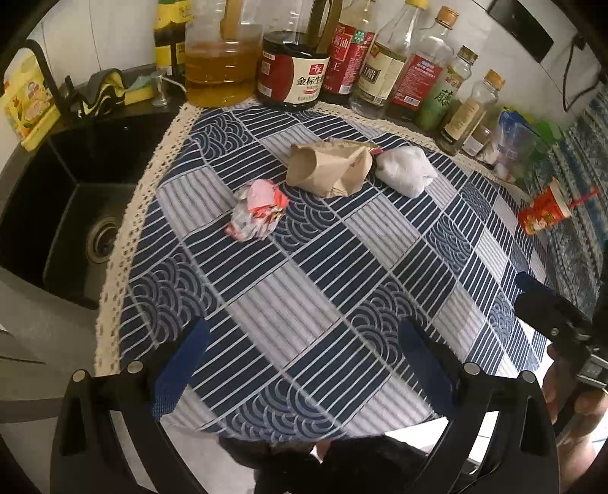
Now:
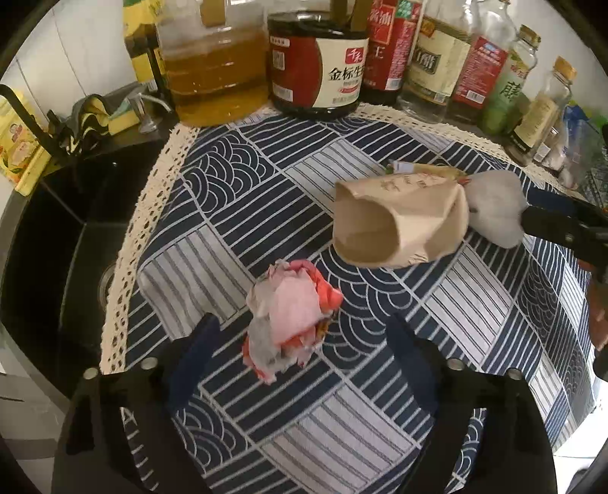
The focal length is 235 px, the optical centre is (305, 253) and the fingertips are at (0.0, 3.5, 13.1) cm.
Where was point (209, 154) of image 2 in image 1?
[211, 124]
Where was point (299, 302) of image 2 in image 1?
[263, 194]
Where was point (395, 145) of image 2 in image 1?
[338, 130]
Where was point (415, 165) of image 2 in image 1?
[344, 140]
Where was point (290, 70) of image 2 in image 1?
[272, 75]
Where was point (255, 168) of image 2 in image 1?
[240, 137]
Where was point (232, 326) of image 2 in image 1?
[219, 222]
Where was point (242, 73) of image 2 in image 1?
[239, 74]
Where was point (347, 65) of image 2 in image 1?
[310, 75]
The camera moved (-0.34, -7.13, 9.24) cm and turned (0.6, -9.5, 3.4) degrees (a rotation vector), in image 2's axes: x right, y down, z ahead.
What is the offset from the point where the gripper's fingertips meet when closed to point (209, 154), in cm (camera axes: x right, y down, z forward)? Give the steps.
Match in image 1: (211, 124)
Lens distortion: too large to triangulate
Depth by eye ≈ 19.3 cm
Right of the camera ≈ -9.0 cm
Down from the camera ≈ -9.4 cm
From the fingertips = (right, down, depth) - fingertips = (-9.0, -9.4, 19.3) - (0.0, 3.5, 13.1) = (-9.0, -12.9, 6.2) cm
Between the fingers? no
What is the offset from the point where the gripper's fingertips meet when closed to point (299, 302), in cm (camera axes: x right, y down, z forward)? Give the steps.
Match in image 1: (263, 194)
Lens distortion: small
Without the rotation = (263, 194) rotated by (-0.6, 9.5, -3.4) degrees = (299, 199)
Shift in y = 199 - 302 = -103 px
Pixels from centre = 199 - 253 = -54 px
Depth = (focal length · move down - pixels from centre · move ahead) / shift = (235 · (-7.13) - (-54) · 9.24) / (-103) = (-1675.55 - (-498.96)) / (-103) = -1176.59 / (-103) = 11.4 cm
Right of the camera = (x - centre x) · depth / focal length = (299 - 305) · 11.4 / 235 = -0.3 cm
Down from the camera = (y - centre y) · depth / focal length = (302 - 253) · 11.4 / 235 = 2.4 cm
From the fingertips = (right, down, depth) - fingertips = (-0.3, 2.4, 11.4) - (0.0, 3.5, 13.1) = (-0.3, -1.1, -1.7) cm
Between the fingers? maybe
